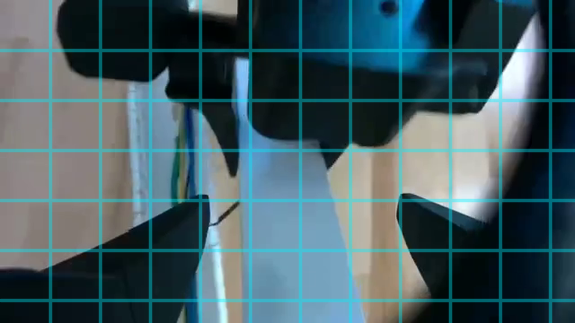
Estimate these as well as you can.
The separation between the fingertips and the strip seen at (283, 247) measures 3 cm.
